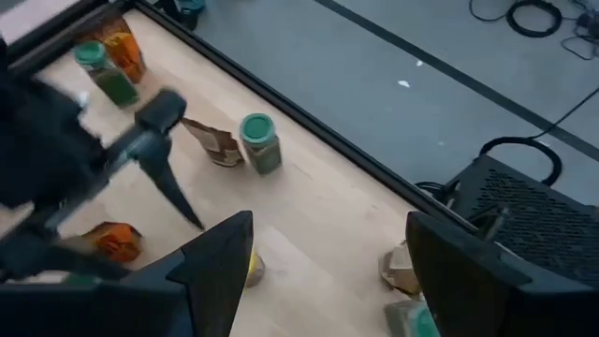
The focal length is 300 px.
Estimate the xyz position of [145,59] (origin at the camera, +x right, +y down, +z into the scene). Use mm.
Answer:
(-294, -208, 572)

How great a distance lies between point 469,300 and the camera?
0.07 m

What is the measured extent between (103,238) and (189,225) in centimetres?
11.1

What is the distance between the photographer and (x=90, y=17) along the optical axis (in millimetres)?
595

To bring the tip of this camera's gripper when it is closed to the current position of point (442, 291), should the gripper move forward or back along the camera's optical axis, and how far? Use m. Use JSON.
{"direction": "back", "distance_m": 0.026}

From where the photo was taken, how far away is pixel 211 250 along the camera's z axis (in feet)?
0.24

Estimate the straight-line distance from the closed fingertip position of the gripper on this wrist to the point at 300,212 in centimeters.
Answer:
35.0

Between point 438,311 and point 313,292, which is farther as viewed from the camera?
point 313,292

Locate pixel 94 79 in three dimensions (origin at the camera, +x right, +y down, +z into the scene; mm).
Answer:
(-314, -137, 459)

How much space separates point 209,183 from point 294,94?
117.1 centimetres

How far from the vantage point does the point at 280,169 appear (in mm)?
483

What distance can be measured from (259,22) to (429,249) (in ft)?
6.27

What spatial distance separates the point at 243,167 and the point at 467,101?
1.45m

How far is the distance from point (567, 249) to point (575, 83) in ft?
4.49

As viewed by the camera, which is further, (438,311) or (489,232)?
(489,232)

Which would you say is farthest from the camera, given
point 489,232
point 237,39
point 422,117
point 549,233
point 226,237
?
point 237,39

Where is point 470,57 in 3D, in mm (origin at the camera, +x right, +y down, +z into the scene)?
(931, -612, 1651)

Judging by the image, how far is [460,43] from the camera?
1692 mm

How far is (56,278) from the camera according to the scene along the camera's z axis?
1.360 feet

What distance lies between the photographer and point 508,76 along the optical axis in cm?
159.8

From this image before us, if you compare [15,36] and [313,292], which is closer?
[313,292]

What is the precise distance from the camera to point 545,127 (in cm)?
147.1

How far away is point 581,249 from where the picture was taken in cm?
69.3

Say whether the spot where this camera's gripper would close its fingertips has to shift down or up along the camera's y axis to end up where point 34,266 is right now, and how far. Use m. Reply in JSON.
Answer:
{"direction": "down", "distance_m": 0.041}

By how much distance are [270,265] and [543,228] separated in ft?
2.24

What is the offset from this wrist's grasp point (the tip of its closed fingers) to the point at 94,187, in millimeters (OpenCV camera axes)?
(-157, -5, 105)

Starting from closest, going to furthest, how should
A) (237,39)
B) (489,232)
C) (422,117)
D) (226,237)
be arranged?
(226,237), (489,232), (422,117), (237,39)
